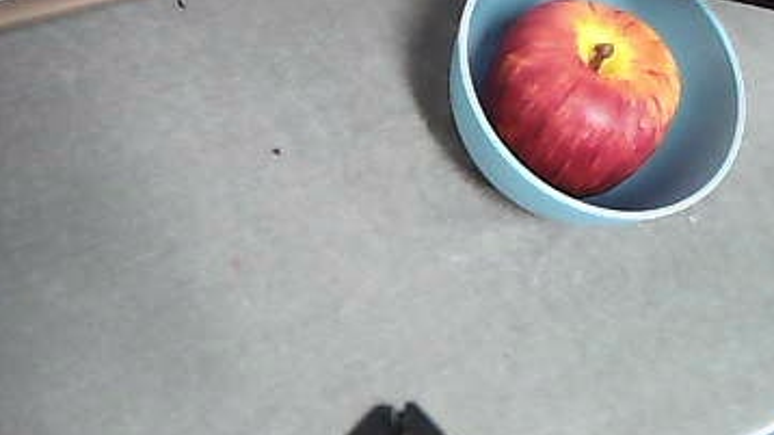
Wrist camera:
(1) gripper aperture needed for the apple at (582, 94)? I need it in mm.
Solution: about 70 mm
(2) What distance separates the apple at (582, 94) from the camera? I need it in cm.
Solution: about 36.5 cm
